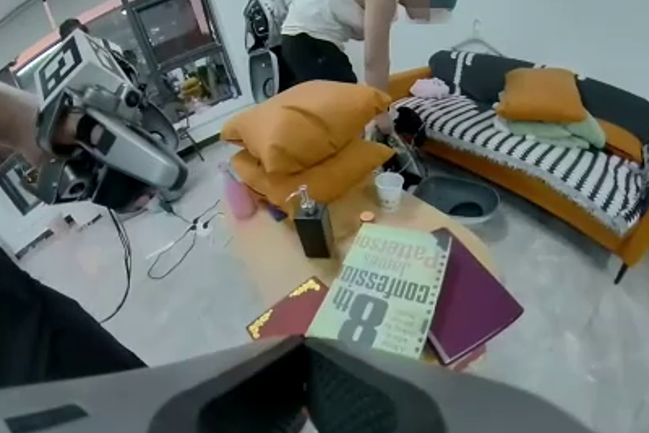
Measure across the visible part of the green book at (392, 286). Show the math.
True span ≈ 16.1 cm
Edge pixels: (339, 275), (436, 296)
Span in pixels = √((436 - 339)² + (296 - 275)²) = 99 px
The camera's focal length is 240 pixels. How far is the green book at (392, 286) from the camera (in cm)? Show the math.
Depth = focal length × true span / span in pixels = 240 × 16.1 / 99 = 39.0 cm
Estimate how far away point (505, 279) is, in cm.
85.7
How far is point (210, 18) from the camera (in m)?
2.350
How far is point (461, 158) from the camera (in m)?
1.166
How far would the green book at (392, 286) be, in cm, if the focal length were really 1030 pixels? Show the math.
Depth = focal length × true span / span in pixels = 1030 × 16.1 / 99 = 167.5 cm
